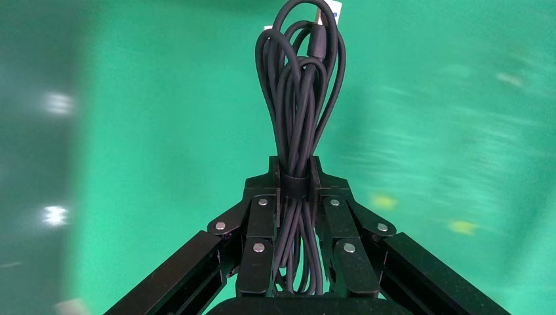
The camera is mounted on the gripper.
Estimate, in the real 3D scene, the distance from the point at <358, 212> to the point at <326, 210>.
approx 1.4 centimetres

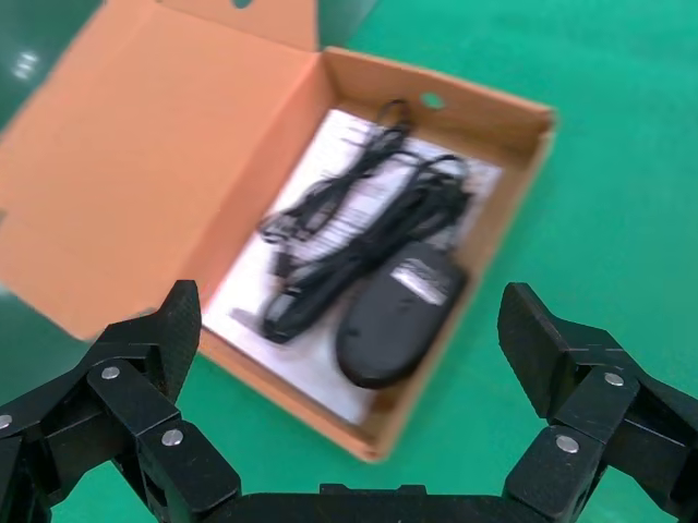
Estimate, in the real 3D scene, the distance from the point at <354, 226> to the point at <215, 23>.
approx 19.0 centimetres

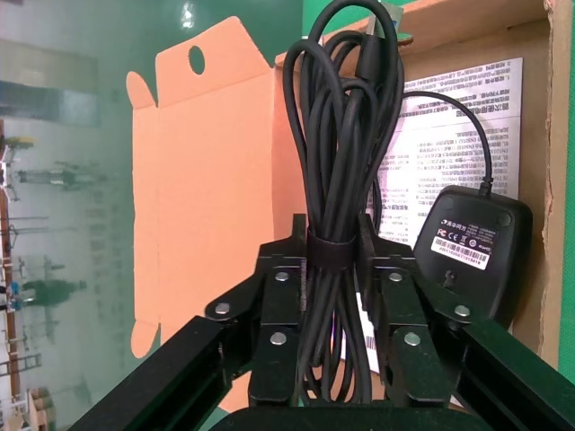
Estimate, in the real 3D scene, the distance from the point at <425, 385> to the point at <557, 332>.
approx 16.7 centimetres

